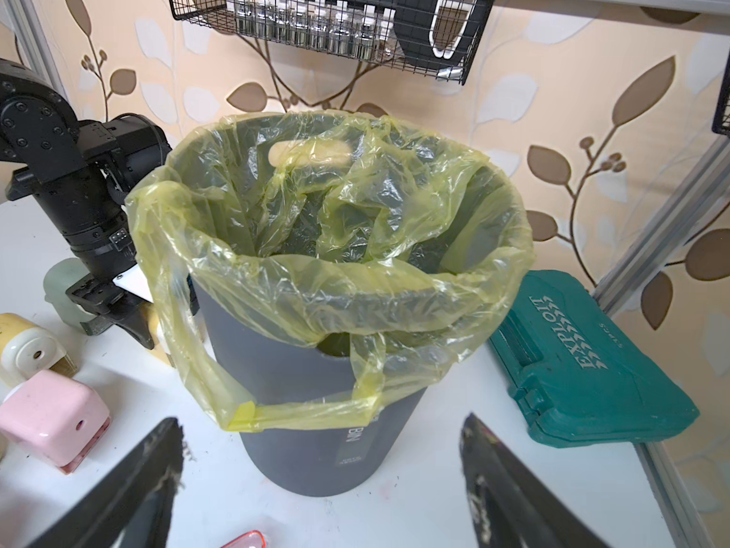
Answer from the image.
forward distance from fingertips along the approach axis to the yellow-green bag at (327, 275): 5cm
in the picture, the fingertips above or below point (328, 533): Above
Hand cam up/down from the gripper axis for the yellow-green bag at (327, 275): Up
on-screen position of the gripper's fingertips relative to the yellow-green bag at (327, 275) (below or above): Below
